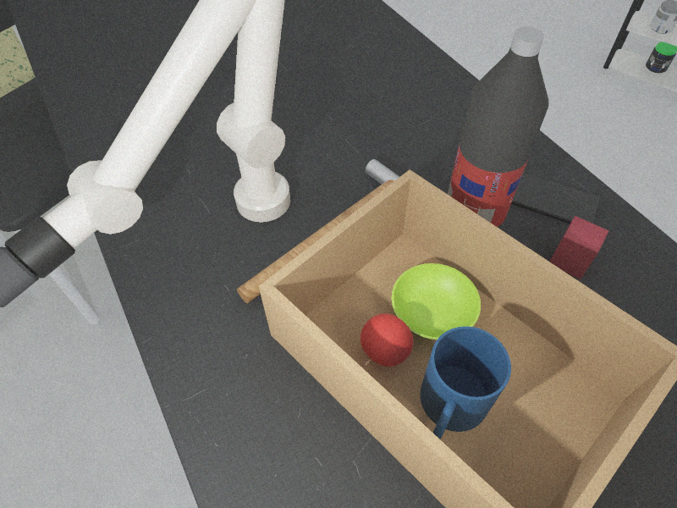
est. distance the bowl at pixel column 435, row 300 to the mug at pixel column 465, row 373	11 cm
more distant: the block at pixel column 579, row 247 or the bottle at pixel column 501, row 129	the block
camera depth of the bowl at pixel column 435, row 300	70 cm
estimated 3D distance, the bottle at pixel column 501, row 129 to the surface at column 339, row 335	32 cm
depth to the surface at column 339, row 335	68 cm
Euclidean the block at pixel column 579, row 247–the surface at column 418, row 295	22 cm
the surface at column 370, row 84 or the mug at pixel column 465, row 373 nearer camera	the mug at pixel column 465, row 373
